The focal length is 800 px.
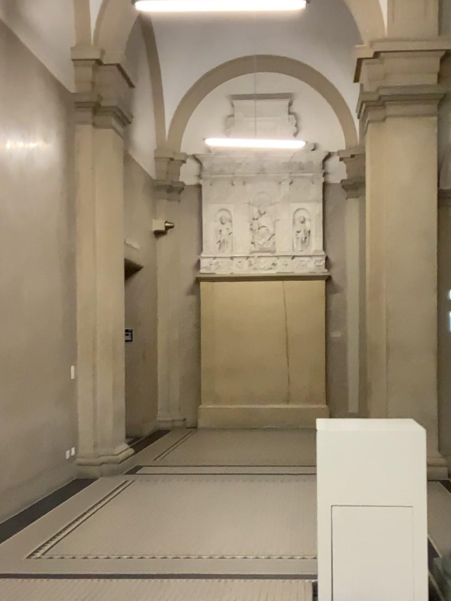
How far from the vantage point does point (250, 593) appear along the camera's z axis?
4.45 metres

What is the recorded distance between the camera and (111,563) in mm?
4939

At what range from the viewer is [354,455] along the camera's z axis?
14.1 ft

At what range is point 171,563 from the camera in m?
4.90

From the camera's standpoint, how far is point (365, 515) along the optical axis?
168 inches
